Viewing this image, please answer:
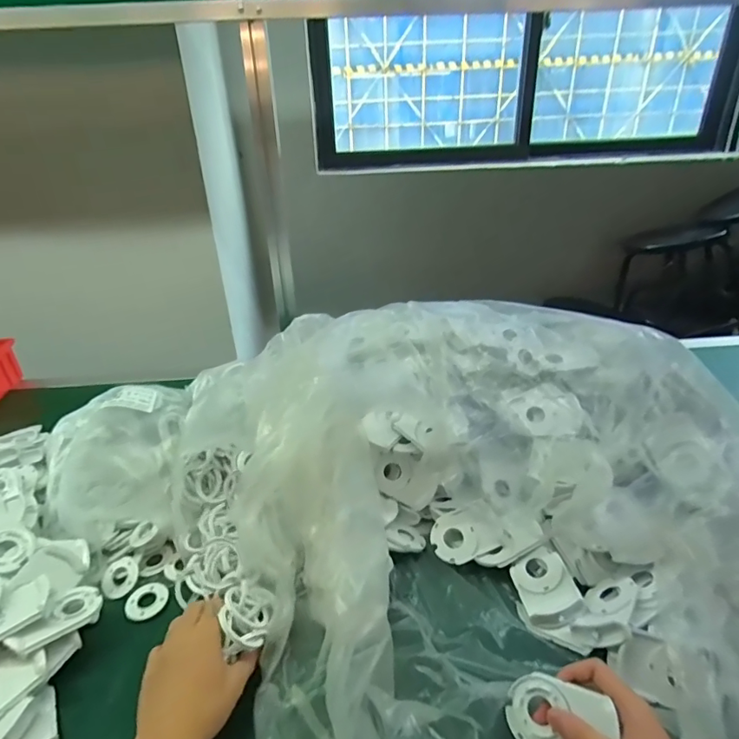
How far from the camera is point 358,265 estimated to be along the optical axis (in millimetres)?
2192

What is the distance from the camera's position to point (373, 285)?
7.361 ft

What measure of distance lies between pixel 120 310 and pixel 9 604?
803 mm

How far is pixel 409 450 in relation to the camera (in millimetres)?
618

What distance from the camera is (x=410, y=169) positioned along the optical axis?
1.866 meters

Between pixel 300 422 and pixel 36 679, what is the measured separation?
34.2cm

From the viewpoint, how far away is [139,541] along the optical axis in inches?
23.28

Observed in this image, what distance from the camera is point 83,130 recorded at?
1039mm

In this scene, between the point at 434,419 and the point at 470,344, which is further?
the point at 470,344

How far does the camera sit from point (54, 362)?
1.098m

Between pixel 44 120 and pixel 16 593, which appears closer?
pixel 16 593

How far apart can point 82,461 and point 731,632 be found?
767 millimetres

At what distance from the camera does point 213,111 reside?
1.416 m

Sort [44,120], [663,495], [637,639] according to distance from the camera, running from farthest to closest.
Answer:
[44,120] > [663,495] > [637,639]

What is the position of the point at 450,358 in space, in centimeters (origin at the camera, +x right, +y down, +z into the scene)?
(11.2, -1.5, 66.4)

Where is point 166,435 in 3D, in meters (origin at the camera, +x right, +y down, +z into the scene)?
(-0.293, 0.096, 0.693)

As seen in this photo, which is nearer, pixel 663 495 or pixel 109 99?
pixel 663 495

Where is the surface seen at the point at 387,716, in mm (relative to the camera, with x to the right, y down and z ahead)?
(16, 307, 426)

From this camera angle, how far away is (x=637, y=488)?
55.3 centimetres

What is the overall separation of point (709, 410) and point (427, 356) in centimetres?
34.4

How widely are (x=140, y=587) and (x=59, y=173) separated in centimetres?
90.1

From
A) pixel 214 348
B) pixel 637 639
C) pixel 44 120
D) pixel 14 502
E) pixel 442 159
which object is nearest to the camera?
pixel 637 639

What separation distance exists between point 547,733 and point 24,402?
1139mm
